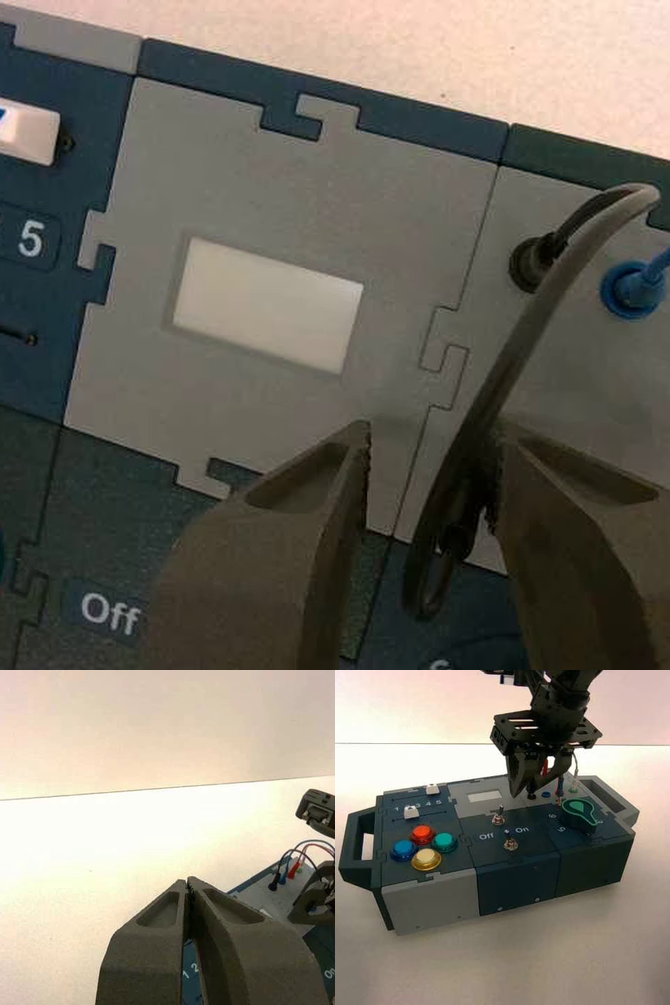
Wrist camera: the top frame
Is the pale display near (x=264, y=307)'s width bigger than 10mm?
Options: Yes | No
Yes

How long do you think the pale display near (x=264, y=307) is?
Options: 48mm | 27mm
48mm

